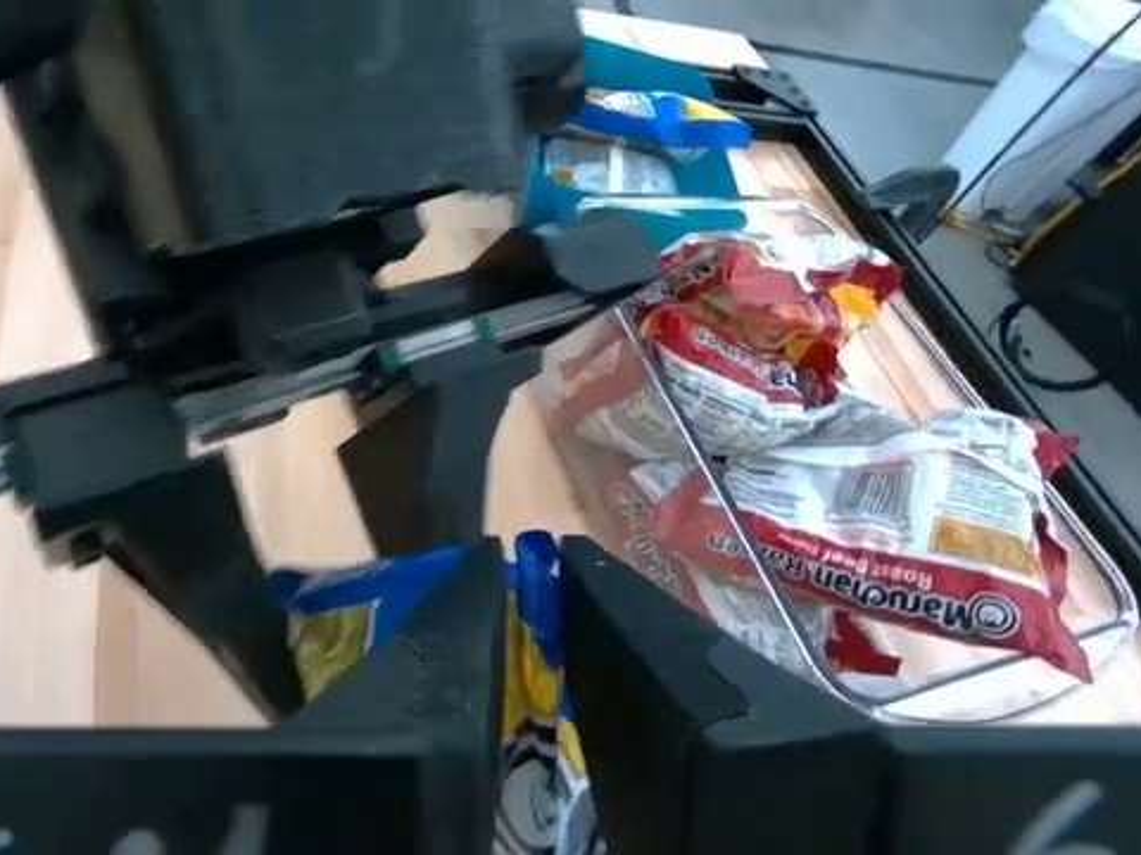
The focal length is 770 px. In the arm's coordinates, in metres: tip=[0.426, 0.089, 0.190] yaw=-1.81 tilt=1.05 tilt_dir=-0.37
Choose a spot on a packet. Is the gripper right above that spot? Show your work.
Packet: pixel (528, 571)
Spot straight below the gripper: (367, 844)
Gap right in the image: about -0.005 m, after correcting for the viewing angle (in raw pixels, the point is right of the landing spot)
Gap up in the image: about -0.006 m, after correcting for the viewing angle (in raw pixels, the point is above the landing spot)
Image right, in the arm's axes = (cos(yaw), sin(yaw)) = (cos(-1.81), sin(-1.81)) = (-0.237, -0.972)
Image up, in the arm's axes = (-sin(yaw), cos(yaw)) = (0.972, -0.237)
Move = gap right * image right + gap up * image up = -0.005 * (-0.237, -0.972) + (-0.006) * (0.972, -0.237) = (-0.005, 0.006) m
Goal = tip + move = (0.426, 0.089) + (-0.005, 0.006) = (0.421, 0.095) m
Distance to move = sqrt((-0.005)^2 + 0.006^2) = 0.008 m
Lined up (within 0.02 m)? 0.008 < 0.02, so yes
